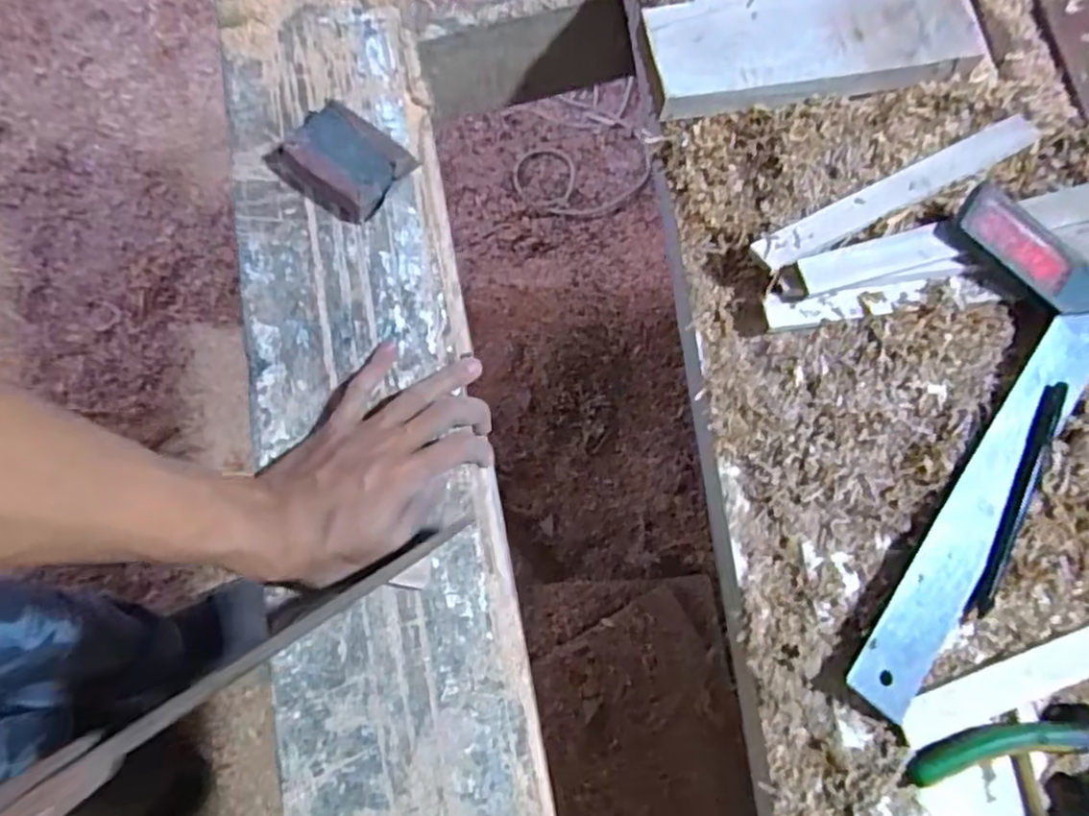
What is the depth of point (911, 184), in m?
0.439
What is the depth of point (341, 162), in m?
0.434
